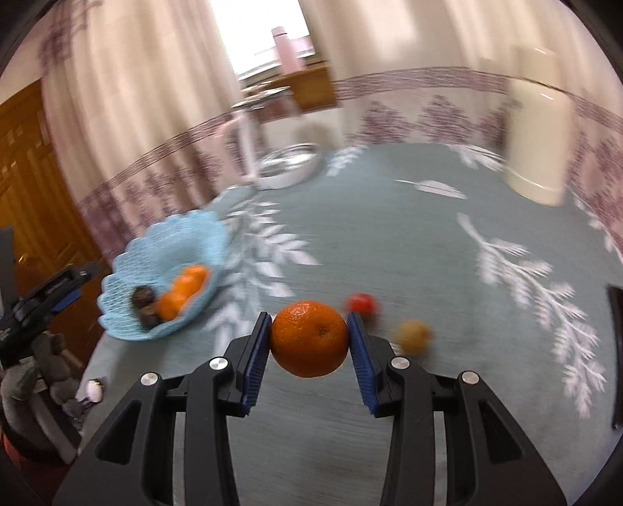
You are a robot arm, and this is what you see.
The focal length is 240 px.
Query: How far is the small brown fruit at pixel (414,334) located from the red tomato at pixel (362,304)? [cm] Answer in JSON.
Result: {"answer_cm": 5.0}
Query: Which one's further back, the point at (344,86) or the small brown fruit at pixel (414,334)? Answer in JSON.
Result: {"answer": "point at (344,86)"}
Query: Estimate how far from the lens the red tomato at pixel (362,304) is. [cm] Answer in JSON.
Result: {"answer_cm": 18.8}
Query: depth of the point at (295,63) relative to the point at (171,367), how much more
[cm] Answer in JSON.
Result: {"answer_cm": 28.5}
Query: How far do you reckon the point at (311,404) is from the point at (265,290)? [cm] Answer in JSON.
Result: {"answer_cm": 13.7}
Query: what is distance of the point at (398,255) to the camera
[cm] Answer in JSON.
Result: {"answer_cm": 24.1}
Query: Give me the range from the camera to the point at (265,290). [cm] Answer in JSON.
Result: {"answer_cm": 25.8}
